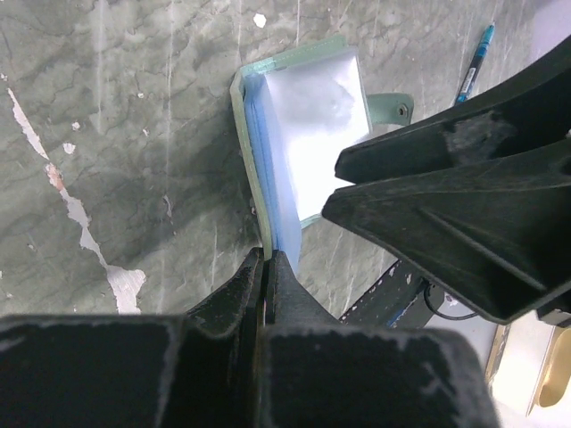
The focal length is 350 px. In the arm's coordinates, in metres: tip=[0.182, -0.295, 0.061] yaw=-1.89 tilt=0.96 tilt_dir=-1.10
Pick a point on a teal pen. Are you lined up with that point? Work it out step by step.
Teal pen: at (467, 86)
Spot straight below the gripper: (216, 233)
Error right in the image: about 0.296 m
Error up in the image: about 0.093 m
Image right, in the arm's axes = (cos(yaw), sin(yaw)) = (cos(-1.89), sin(-1.89)) = (-0.314, -0.949)
Image up, in the arm's axes = (-sin(yaw), cos(yaw)) = (0.949, -0.314)
Move = error right * image right + error up * image up = 0.296 * (-0.314, -0.949) + 0.093 * (0.949, -0.314) = (-0.005, -0.310) m
Target = tip + move = (0.182, -0.295) + (-0.005, -0.310) = (0.177, -0.605) m
Distance to move = sqrt((-0.005)^2 + (-0.310)^2) = 0.310 m
Lined up (within 0.02 m)? 0.310 >= 0.02, so no
